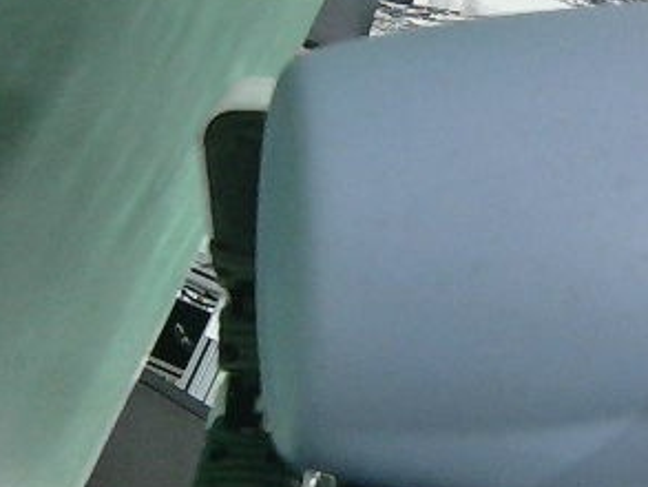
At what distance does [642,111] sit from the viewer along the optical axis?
0.328 feet

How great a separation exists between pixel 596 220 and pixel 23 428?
0.465 feet

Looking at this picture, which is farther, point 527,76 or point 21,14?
point 21,14

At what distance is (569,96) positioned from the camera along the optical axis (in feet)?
0.335

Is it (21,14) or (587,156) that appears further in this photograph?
(21,14)

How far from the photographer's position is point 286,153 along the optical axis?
110mm

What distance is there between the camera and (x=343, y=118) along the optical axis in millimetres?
106

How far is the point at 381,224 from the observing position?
10.5 cm

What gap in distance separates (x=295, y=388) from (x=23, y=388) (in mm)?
105

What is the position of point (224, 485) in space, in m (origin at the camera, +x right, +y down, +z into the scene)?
(-0.014, 0.035, 0.151)

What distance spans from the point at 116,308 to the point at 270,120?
4.88 inches

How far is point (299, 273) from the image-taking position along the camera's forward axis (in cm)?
10.6

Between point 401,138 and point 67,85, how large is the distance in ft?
0.224

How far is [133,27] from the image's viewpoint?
0.166m

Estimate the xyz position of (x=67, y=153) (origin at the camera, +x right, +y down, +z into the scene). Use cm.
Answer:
(-4.0, -1.4, 16.5)

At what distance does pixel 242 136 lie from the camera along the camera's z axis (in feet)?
0.513

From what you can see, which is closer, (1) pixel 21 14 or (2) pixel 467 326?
(2) pixel 467 326

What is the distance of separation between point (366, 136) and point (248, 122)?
0.055m

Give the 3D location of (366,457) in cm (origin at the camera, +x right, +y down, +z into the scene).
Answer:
(0.5, 2.3, 10.9)

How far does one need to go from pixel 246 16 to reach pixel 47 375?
85mm

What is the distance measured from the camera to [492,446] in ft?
0.355
